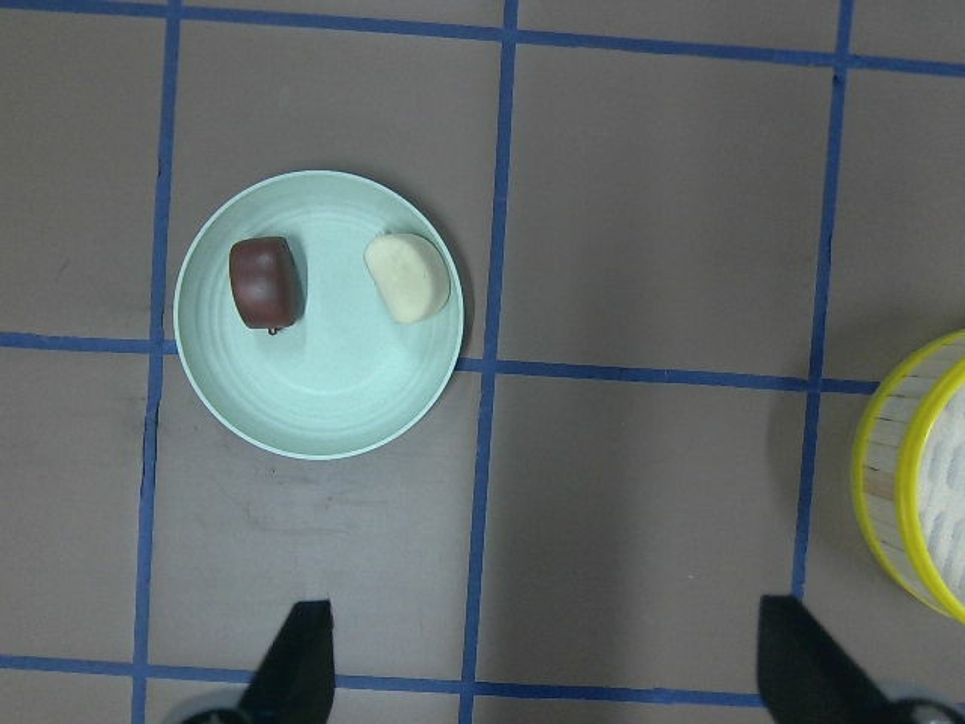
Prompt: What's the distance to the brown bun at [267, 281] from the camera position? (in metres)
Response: 0.466 m

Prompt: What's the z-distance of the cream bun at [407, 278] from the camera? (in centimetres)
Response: 46.7 cm

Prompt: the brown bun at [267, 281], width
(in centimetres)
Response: 4.6 cm

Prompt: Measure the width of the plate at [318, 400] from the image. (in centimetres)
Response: 20.1 cm

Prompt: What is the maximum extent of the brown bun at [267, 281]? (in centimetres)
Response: 6.7 cm

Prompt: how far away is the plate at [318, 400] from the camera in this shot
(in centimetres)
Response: 50.8 cm

